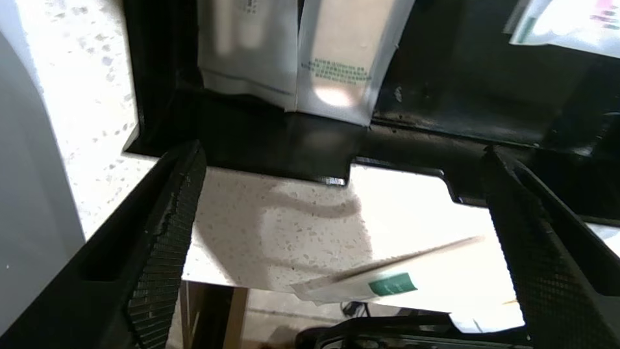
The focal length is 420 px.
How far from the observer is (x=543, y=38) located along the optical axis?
0.157m

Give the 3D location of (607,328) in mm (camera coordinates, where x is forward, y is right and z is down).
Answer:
(68, 49, 25)

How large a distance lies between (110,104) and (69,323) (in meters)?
0.166

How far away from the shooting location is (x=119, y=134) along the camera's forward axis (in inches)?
8.73

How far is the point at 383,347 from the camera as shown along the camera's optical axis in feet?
1.369

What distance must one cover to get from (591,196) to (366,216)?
0.385ft

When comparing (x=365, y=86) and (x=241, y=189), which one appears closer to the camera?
(x=365, y=86)

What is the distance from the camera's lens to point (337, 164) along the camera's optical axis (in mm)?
170

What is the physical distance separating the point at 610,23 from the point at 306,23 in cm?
10.8

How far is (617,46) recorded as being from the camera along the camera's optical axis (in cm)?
15.7

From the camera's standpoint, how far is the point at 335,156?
17.3cm

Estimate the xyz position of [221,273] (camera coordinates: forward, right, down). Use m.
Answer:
(0.304, -0.063, 0.071)

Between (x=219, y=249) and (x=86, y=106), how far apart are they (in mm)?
123

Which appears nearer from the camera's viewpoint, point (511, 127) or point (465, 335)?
point (511, 127)

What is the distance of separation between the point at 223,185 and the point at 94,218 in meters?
0.091

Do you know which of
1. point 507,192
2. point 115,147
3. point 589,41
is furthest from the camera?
point 115,147

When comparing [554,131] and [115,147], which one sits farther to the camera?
[115,147]

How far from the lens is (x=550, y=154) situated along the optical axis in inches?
7.87

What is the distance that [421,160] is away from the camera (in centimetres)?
18.1

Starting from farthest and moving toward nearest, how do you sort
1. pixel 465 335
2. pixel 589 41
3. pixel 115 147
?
pixel 465 335
pixel 115 147
pixel 589 41

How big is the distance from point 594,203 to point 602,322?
13.1 centimetres

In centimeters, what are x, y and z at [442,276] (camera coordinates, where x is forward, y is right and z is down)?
(30.0, 9.5, 7.3)

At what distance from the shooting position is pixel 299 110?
185mm
